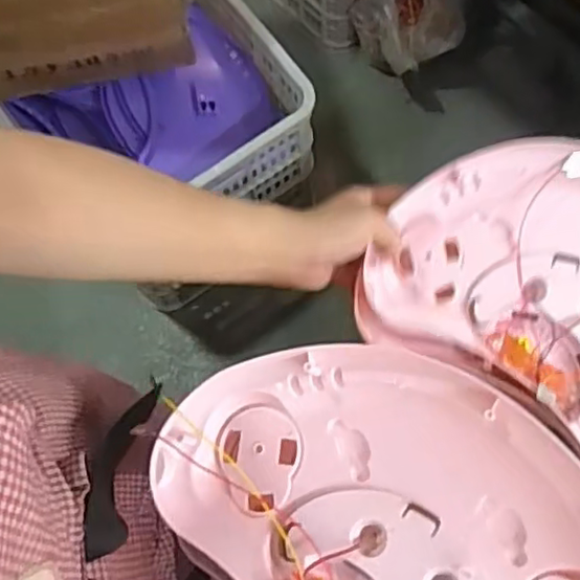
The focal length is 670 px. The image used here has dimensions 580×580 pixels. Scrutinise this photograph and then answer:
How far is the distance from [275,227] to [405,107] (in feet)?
3.660

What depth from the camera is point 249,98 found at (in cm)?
119.2

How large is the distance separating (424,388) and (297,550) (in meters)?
0.124

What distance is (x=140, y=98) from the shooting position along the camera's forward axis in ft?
3.828

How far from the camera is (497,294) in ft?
1.723

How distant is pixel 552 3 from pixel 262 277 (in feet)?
4.545

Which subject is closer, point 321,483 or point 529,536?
point 529,536

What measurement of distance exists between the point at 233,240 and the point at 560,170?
0.874 ft

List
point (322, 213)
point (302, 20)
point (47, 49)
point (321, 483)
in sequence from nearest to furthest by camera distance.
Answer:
point (321, 483) → point (322, 213) → point (47, 49) → point (302, 20)

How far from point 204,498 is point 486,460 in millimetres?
175

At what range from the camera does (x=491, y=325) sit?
521 millimetres

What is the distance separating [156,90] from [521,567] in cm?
100.2

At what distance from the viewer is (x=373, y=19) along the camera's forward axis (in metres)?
1.391

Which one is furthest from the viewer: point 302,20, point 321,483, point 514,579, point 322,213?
point 302,20

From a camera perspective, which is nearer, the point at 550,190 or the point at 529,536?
the point at 529,536

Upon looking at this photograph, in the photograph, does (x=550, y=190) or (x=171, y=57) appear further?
(x=171, y=57)

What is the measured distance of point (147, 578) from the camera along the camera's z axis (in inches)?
18.63

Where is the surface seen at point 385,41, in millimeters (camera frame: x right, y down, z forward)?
(204, -522, 1413)

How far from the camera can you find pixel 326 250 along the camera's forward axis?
47.4cm

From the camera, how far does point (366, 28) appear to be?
1.434 meters

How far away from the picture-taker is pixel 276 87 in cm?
116.9

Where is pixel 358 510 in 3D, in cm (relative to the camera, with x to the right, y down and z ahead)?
(4.2, 13.3, 40.2)

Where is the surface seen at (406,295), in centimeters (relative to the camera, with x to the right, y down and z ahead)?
(9.3, 0.5, 52.6)
